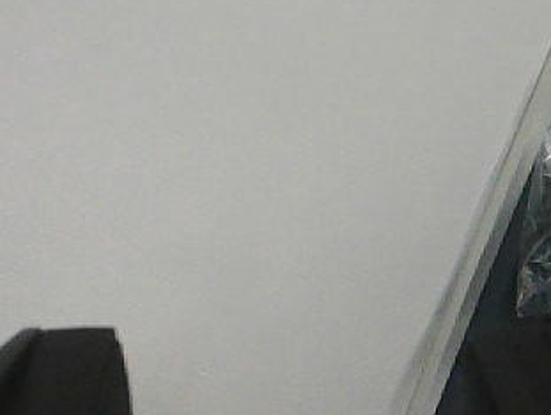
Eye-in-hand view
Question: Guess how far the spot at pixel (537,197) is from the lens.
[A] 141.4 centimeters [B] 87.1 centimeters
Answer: B

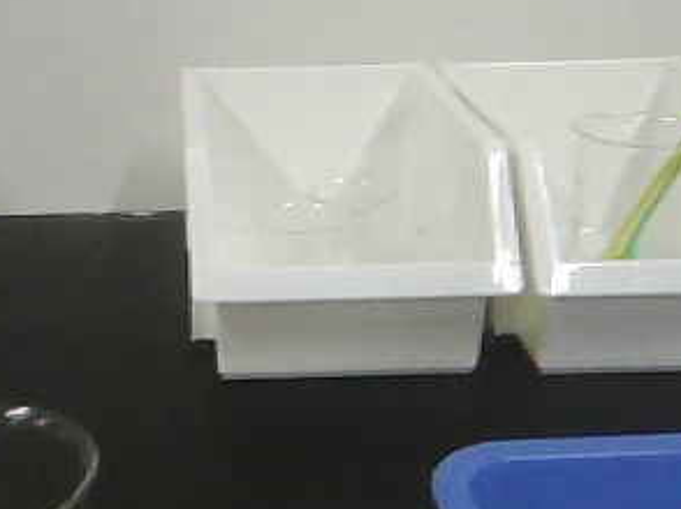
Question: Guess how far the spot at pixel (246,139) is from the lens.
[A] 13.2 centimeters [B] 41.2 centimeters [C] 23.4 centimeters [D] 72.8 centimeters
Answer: D

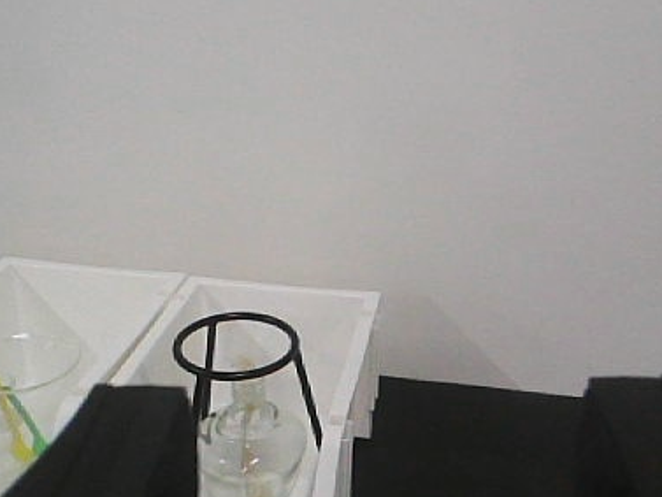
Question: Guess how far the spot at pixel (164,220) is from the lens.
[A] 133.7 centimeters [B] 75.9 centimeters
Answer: B

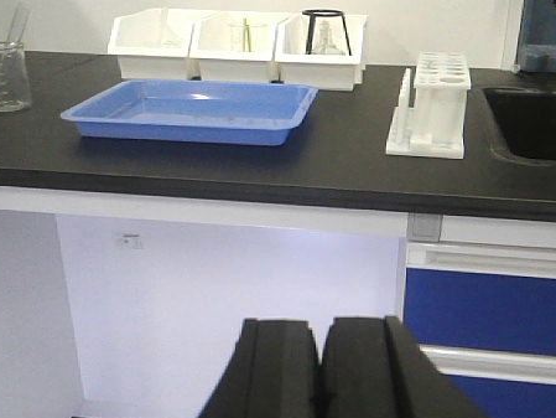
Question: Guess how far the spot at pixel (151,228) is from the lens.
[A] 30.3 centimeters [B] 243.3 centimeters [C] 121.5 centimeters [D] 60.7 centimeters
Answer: C

